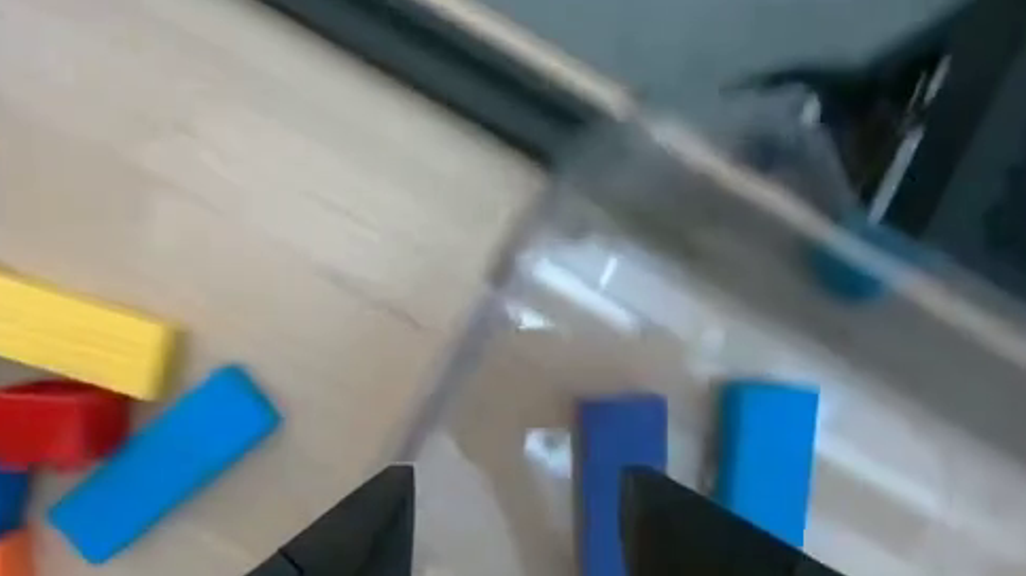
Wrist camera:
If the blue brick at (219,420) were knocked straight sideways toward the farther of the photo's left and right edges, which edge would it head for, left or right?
right
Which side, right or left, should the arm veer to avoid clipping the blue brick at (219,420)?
right
